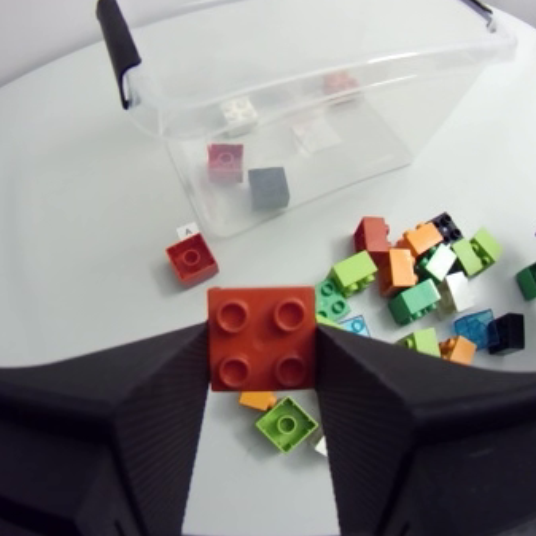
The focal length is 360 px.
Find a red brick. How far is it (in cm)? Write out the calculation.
Pixel: (263, 337)
Edges: (260, 288), (263, 392)
Apparent size = √((263 − 260)² + (392 − 288)²) = 104 px
True size ≈ 3.0 cm
Distance = focal length × true size ÷ apparent size = 360 × 3.0 ÷ 104 = 10.4 cm
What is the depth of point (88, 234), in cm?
30.9
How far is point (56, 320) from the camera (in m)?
0.271
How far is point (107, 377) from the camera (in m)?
0.051
